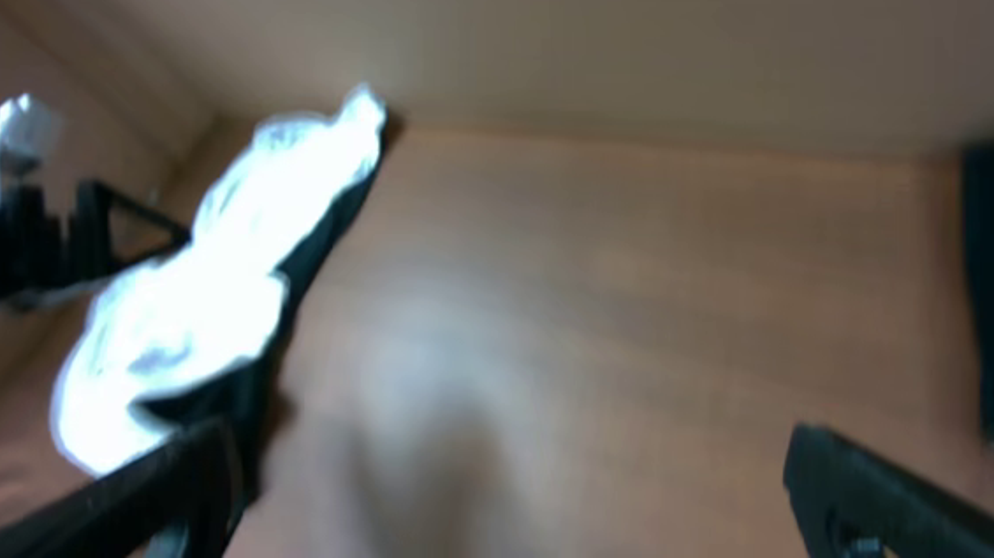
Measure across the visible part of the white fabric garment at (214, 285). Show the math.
Actual size ~ 54.3 cm
Endpoints: (60, 449), (382, 109)
Size in the image = sqrt((382 - 60)**2 + (449 - 109)**2) = 468 px
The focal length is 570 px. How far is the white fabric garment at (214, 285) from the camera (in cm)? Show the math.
Depth = focal length * actual size / size in the image = 570 * 54.3 / 468 = 66.1 cm
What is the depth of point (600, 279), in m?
0.548
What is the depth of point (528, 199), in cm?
63.5
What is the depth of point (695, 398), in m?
0.457
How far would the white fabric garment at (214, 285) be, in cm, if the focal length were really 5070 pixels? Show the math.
Depth = focal length * actual size / size in the image = 5070 * 54.3 / 468 = 588.2 cm
